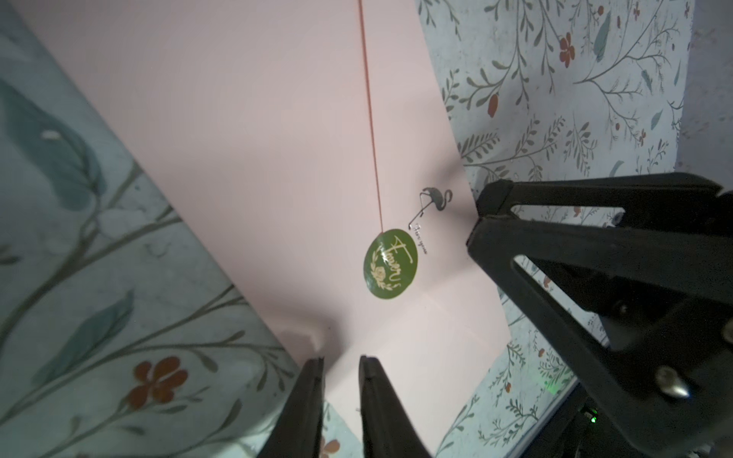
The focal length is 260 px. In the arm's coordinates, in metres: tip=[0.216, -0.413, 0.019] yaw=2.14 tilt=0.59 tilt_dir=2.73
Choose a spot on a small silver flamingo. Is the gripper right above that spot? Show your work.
Small silver flamingo: pixel (435, 201)
Spot straight below the gripper: (342, 363)
Error right in the picture ≈ 0.047 m
Error up in the picture ≈ 0.058 m
Picture right, in the arm's axes = (cos(yaw), sin(yaw)) = (cos(2.14), sin(2.14)) = (-0.539, 0.842)
Picture up, in the arm's axes = (-sin(yaw), cos(yaw)) = (-0.842, -0.539)
Move = error right × picture right + error up × picture up = 0.047 × (-0.539, 0.842) + 0.058 × (-0.842, -0.539) = (-0.074, 0.008) m
Goal = tip + move = (0.216, -0.413) + (-0.074, 0.008) = (0.142, -0.405) m
Distance to move = √((-0.074)² + 0.008²) = 0.074 m
Lined up (within 0.02 m)? 0.074 ≥ 0.02, so no
